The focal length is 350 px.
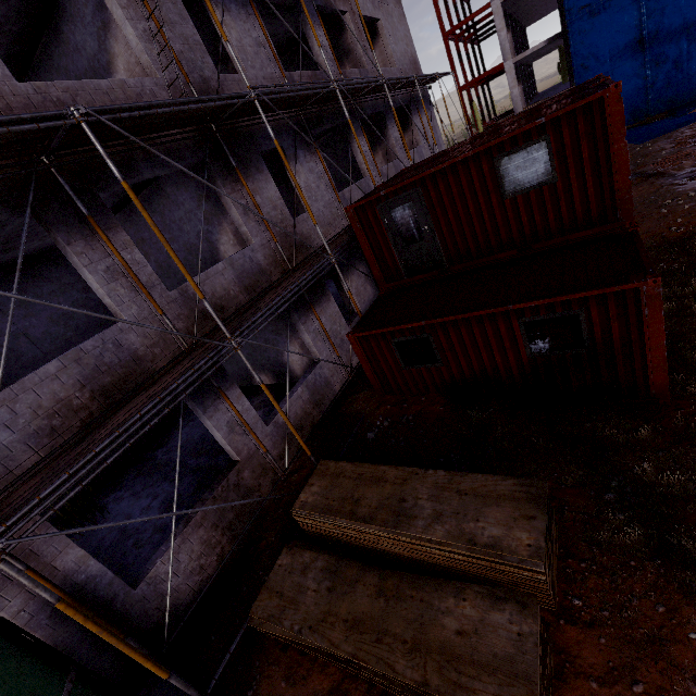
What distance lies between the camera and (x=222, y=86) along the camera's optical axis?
30.3ft

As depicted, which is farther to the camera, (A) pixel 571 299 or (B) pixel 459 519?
(A) pixel 571 299

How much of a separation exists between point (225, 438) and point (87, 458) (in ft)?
11.9

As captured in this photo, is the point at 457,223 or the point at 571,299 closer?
the point at 571,299

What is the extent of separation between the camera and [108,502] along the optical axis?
11.6 metres

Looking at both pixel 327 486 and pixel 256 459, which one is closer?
pixel 327 486

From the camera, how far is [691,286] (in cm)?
852

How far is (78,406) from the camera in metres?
5.93

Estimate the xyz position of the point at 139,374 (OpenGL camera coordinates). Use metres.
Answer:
(-4.04, -0.52, -6.75)

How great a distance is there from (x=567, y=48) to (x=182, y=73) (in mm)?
31287

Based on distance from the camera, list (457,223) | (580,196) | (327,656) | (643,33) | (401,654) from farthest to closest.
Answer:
(643,33) > (457,223) > (580,196) > (327,656) > (401,654)

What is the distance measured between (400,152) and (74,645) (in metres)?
20.6

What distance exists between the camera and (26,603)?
16.9 ft

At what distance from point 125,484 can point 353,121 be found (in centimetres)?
1650

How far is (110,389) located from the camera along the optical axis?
6324 mm

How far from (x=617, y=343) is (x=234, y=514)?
8.55 m

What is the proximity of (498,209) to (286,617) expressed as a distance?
29.6 feet

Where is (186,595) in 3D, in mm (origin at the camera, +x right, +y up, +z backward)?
(-3218, -4929, -6934)

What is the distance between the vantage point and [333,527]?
6223 millimetres

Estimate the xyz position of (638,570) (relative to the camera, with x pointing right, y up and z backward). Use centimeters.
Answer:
(388, -297, -464)

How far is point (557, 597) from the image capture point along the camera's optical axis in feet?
15.3

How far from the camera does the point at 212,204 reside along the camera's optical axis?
9836mm

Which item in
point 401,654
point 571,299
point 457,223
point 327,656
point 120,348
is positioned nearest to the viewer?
point 401,654
